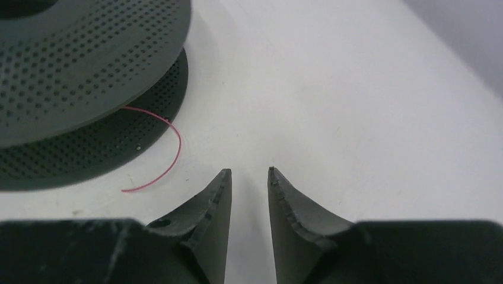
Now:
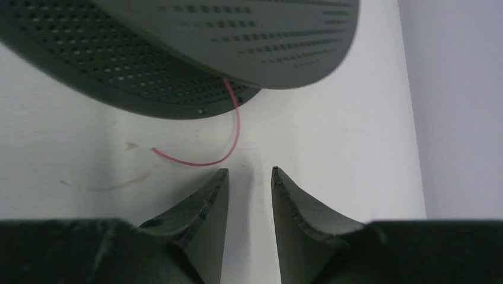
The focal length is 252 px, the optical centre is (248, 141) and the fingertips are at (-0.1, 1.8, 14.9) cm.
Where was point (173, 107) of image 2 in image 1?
[113, 159]
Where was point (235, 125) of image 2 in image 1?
[178, 139]
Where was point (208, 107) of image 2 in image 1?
[143, 142]
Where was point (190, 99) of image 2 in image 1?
[124, 145]
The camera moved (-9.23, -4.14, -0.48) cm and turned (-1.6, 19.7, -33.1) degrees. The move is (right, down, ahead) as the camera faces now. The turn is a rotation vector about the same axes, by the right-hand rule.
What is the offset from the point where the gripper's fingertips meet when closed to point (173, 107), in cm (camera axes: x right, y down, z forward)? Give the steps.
Same point in image 1: (113, 159)
Lens distortion: small
Corrected for the turn = (113, 159) rotated by (1.6, -19.7, 33.1) degrees = (-6, 27)
Shift in x = -6 − 173 = -179 px
Pixels from centre = -6 − 248 = -254 px
Depth = (focal length × move right − pixels from centre × move ahead) / shift = (252 × (-9.23) − (-254) × (-0.48)) / (-179) = (-2325.96 − 121.92) / (-179) = -2447.88 / (-179) = 13.7 cm
Right of the camera = (x − centre x) × depth / focal length = (173 − 248) × 13.7 / 252 = -4.1 cm
Down from the camera = (y − centre y) × depth / focal length = (107 − 141) × 13.7 / 252 = -1.8 cm
From the fingertips = (right, down, depth) − fingertips = (-4.1, -1.8, 13.7) − (-0.1, 1.8, 14.9) = (-4.0, -3.6, -1.2) cm
Between the fingers? no
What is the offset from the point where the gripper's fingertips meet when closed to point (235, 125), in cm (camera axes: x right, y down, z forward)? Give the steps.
Same point in image 1: (178, 139)
Lens distortion: small
Corrected for the turn = (178, 139) rotated by (1.6, -19.7, 33.1) degrees = (93, 60)
Shift in x = 93 − 235 = -142 px
Pixels from centre = 93 − 248 = -155 px
Depth = (focal length × move right − pixels from centre × move ahead) / shift = (252 × (-9.23) − (-155) × (-0.48)) / (-142) = (-2325.96 − 74.4) / (-142) = -2400.36 / (-142) = 16.9 cm
Right of the camera = (x − centre x) × depth / focal length = (235 − 248) × 16.9 / 252 = -0.9 cm
Down from the camera = (y − centre y) × depth / focal length = (125 − 141) × 16.9 / 252 = -1.1 cm
From the fingertips = (right, down, depth) − fingertips = (-0.9, -1.1, 16.9) − (-0.1, 1.8, 14.9) = (-0.8, -2.9, 2.0) cm
Between the fingers? no
